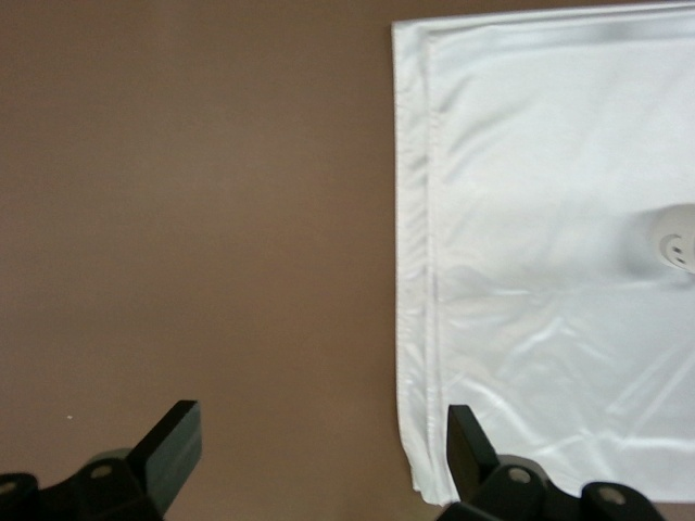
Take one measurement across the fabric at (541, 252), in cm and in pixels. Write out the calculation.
Actual size ≈ 34.9 cm
Endpoints: (397, 254), (651, 252)
Size in the image = √((651 − 397)² + (254 − 252)²) = 254 px
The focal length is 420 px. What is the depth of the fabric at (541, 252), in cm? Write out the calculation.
Distance from the camera = focal length × actual size / size in the image = 420 × 34.9 / 254 = 57.7 cm
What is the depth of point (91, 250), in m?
0.600
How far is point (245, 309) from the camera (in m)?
0.608
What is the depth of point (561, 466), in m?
0.638
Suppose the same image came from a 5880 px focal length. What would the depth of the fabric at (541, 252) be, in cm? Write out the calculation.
Distance from the camera = focal length × actual size / size in the image = 5880 × 34.9 / 254 = 807.9 cm
